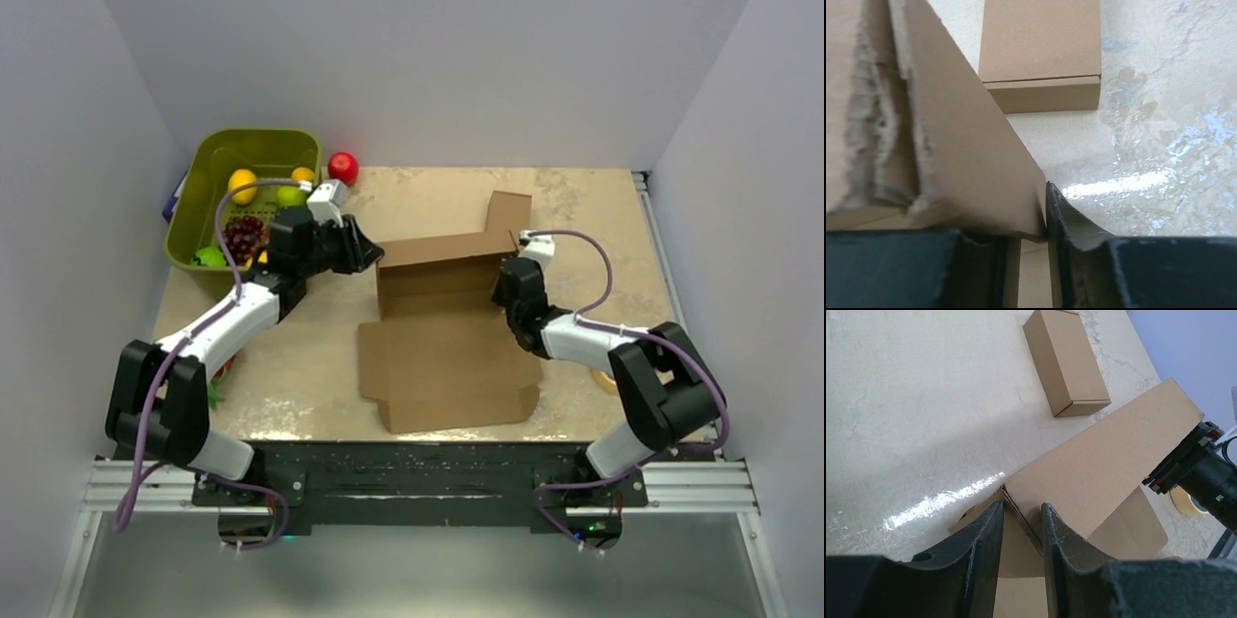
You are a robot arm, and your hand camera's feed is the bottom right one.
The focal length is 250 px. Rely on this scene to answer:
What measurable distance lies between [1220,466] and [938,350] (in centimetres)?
38.9

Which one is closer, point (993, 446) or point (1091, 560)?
point (1091, 560)

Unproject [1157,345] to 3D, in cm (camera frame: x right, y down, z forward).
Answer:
(33.2, -32.8, 67.4)

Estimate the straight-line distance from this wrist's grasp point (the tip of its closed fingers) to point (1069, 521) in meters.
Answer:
0.031

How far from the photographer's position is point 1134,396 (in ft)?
1.849

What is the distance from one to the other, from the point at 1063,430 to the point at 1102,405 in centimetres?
8.0

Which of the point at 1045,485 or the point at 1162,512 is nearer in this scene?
the point at 1045,485

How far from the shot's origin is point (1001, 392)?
0.382 meters

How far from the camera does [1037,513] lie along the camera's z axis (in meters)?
0.149

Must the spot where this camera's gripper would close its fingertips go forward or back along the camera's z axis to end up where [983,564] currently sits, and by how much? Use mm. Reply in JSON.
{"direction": "back", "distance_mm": 61}

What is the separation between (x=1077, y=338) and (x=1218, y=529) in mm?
550

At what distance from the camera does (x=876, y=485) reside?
266 millimetres

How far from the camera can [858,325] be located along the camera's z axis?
11.89 inches

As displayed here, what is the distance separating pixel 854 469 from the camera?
0.260 metres

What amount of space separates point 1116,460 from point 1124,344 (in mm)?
529

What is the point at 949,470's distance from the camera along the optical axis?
31.0cm

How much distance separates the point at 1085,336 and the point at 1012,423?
0.218 metres

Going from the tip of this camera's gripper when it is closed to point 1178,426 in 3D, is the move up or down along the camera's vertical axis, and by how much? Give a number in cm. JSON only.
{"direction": "up", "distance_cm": 6.4}

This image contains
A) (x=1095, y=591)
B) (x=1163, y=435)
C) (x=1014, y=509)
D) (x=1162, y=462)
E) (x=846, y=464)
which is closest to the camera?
(x=1095, y=591)

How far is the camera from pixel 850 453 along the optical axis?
0.262 m

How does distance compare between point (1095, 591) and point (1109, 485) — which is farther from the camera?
point (1109, 485)

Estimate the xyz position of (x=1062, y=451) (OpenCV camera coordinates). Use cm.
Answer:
(1.9, -1.0, 17.5)

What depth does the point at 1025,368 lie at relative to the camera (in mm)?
420

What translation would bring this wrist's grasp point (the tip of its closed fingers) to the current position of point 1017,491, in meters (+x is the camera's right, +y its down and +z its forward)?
(-0.003, -0.009, 0.000)

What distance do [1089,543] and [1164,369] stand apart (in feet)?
2.432

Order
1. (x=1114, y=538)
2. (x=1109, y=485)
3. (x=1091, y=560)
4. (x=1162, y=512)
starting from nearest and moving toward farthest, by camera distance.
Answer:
1. (x=1091, y=560)
2. (x=1109, y=485)
3. (x=1114, y=538)
4. (x=1162, y=512)

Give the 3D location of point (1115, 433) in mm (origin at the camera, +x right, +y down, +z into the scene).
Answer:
(66, -27, 206)
